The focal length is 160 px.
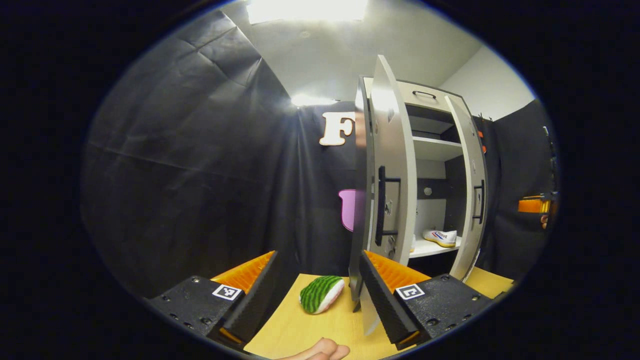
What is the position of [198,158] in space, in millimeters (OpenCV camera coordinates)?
(-323, -74, 333)

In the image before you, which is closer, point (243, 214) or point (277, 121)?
point (243, 214)

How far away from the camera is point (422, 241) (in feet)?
1.851

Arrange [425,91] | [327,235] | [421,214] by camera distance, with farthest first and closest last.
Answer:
[327,235]
[421,214]
[425,91]

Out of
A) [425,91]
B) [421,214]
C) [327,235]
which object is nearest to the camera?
[425,91]

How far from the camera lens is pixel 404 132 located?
22.5 centimetres

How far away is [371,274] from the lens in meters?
0.100

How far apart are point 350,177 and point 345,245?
537 mm

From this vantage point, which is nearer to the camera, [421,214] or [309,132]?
[421,214]

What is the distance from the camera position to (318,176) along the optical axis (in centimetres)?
104.5

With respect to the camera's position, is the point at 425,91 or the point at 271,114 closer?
the point at 425,91

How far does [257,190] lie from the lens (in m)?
0.647

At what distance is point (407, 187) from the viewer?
215 mm

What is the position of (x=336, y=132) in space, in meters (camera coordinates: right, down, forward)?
(0.112, -0.385, 1.037)

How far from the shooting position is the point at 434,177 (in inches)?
27.58

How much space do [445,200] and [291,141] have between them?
3.363 ft

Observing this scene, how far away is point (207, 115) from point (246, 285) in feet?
1.573

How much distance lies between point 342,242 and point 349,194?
0.389m

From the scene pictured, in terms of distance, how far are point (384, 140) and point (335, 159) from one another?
0.682 meters

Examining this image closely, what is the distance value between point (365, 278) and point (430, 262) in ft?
3.038

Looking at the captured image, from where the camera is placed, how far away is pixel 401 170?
0.244 m

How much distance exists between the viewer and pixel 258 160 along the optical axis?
642 millimetres

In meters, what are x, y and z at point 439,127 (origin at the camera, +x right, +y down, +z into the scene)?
(0.616, -0.321, 0.609)
